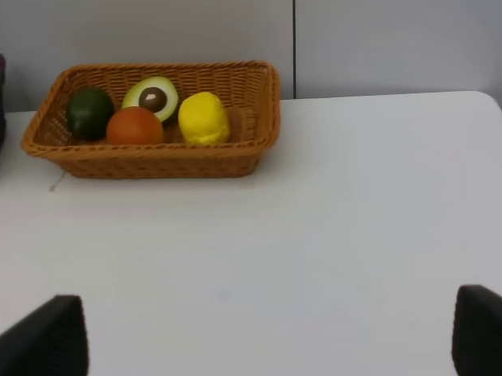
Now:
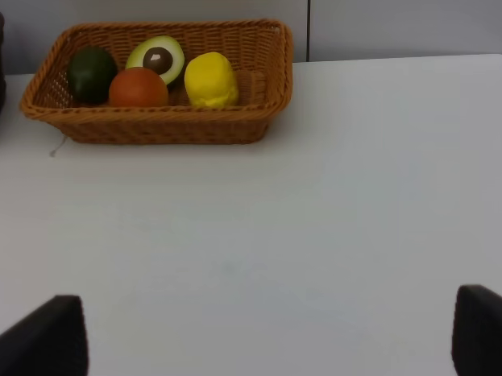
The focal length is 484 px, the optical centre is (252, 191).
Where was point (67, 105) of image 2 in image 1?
[66, 142]
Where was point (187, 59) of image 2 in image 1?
[181, 98]
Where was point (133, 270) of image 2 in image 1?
[130, 301]
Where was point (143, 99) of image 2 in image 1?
[140, 137]
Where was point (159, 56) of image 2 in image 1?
[154, 96]
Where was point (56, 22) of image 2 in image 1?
[55, 64]
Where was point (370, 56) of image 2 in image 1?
[353, 93]
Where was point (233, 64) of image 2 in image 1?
[224, 102]
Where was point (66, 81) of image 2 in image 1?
[65, 119]
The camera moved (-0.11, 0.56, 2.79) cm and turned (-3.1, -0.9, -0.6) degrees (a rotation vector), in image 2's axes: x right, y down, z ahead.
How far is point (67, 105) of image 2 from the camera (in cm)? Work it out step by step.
Same point in image 1: (66, 142)
Lens distortion: small
Corrected for the turn = (66, 142) rotated by (3.1, 0.9, 0.6) degrees = (74, 114)
Disparity in y = 114 - 105 = 9 px, too small to triangulate
Depth by eye ~ 60.4 cm
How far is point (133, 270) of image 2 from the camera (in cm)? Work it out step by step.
Same point in image 1: (130, 301)
Lens distortion: small
Corrected for the turn = (130, 301) rotated by (3.1, 0.9, 0.6) degrees = (138, 272)
Disparity in x = 138 - 133 = 5 px, too small to triangulate
Depth by eye ~ 44.8 cm
